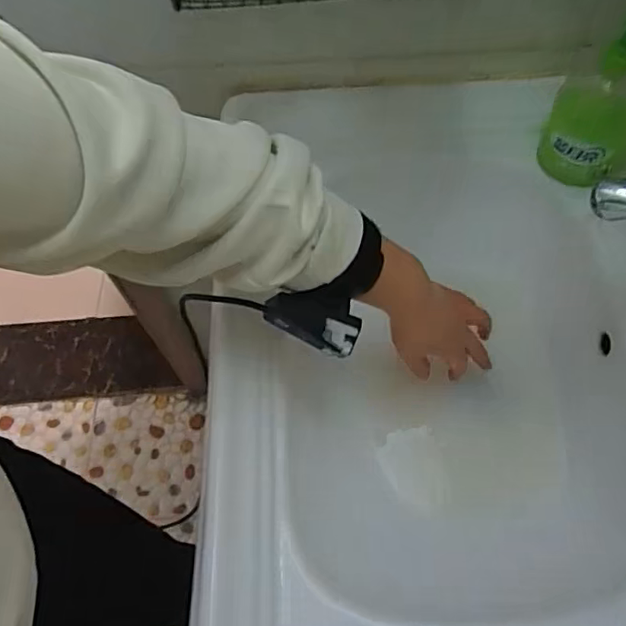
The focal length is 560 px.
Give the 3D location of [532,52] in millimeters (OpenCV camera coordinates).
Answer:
(238, -280, 610)

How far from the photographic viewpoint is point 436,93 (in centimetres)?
61.9

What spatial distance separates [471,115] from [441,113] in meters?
0.03

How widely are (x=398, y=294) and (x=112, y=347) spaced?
3.741ft

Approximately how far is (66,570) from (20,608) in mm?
913

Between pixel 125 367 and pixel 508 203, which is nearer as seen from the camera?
pixel 508 203

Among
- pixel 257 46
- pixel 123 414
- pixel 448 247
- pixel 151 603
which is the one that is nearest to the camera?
pixel 257 46

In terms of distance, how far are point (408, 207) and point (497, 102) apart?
146mm

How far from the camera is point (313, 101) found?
0.62m

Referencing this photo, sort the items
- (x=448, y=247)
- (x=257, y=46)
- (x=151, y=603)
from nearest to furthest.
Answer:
(x=257, y=46), (x=448, y=247), (x=151, y=603)

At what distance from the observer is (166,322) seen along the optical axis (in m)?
1.06

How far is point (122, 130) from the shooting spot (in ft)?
0.96

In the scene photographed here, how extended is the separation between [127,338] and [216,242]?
1.14 m

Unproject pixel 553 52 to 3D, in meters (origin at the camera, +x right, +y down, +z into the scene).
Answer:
(0.259, -0.279, 0.606)

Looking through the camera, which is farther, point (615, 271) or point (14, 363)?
point (14, 363)

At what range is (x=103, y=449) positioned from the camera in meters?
1.29

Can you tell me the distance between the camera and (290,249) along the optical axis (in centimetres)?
36.0

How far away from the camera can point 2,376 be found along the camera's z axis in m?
1.42

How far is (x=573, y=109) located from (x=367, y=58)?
0.732 feet

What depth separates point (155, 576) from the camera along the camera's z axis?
112.0 cm

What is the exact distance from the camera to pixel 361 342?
0.58 meters

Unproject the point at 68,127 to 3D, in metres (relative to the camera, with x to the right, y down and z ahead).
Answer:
(-0.109, -0.082, 0.261)

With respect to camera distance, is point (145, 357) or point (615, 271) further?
point (145, 357)
